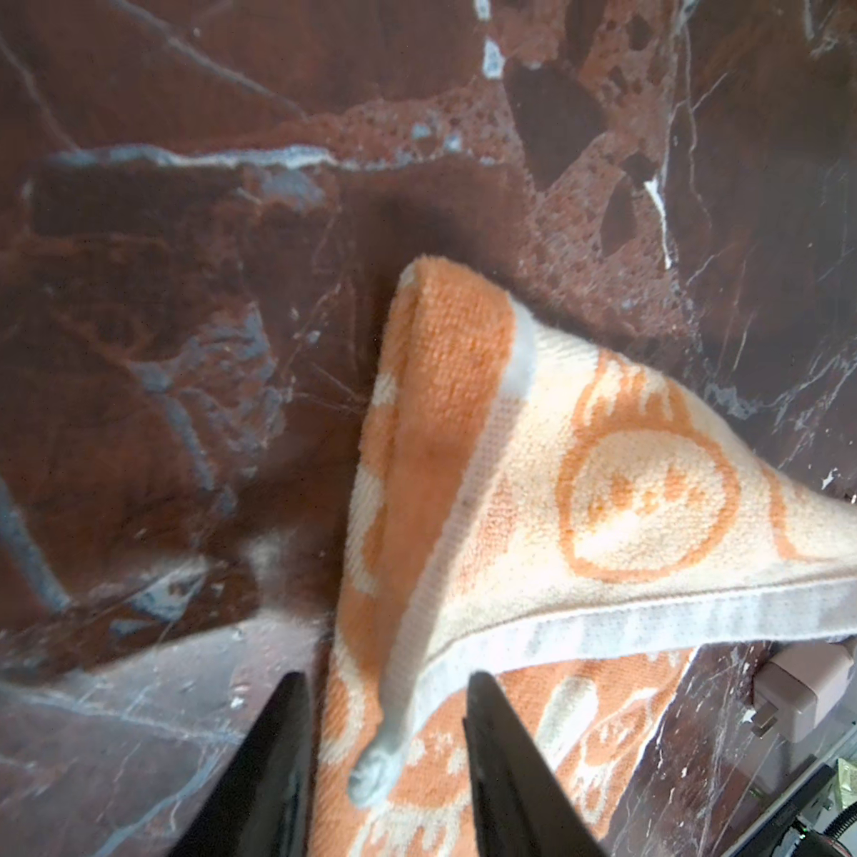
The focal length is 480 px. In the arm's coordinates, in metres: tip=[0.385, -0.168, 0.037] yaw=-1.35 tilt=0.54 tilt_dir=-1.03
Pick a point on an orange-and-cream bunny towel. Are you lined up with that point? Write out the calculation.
Orange-and-cream bunny towel: at (575, 533)
Spot straight below the gripper: (365, 674)
Error right in the image: about 0.056 m
Error up in the image: about 0.018 m
Image right, in the arm's axes = (cos(yaw), sin(yaw)) = (cos(-1.35), sin(-1.35)) = (0.219, -0.976)
Image up, in the arm's axes = (-sin(yaw), cos(yaw)) = (0.976, 0.219)
Move = error right * image right + error up * image up = 0.056 * (0.219, -0.976) + 0.018 * (0.976, 0.219) = (0.030, -0.051) m
Target = tip + move = (0.385, -0.168) + (0.030, -0.051) = (0.415, -0.219) m
Length of the move = sqrt(0.030^2 + (-0.051)^2) = 0.059 m
Lined up (within 0.02 m)? 0.059 >= 0.02, so no
